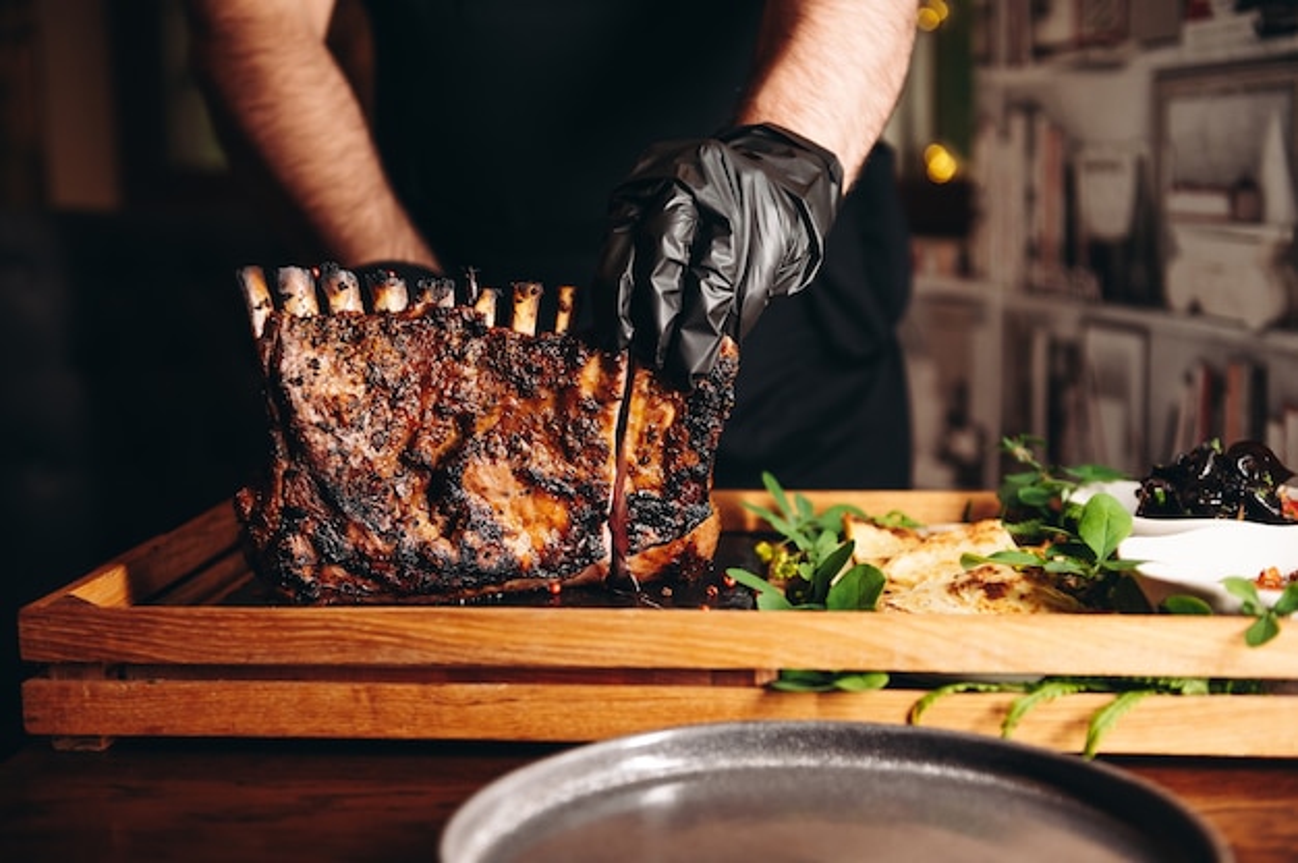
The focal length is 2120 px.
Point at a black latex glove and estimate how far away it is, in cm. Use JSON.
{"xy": [712, 243], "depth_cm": 113.2}
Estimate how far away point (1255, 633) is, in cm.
97.2
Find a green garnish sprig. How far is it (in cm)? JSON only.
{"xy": [1081, 685], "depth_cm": 99.5}
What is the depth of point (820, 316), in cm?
169.0
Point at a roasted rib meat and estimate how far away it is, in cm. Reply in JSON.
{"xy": [463, 447], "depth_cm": 115.4}
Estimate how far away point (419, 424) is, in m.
1.161
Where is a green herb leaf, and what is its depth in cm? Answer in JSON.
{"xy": [956, 689], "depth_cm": 99.6}
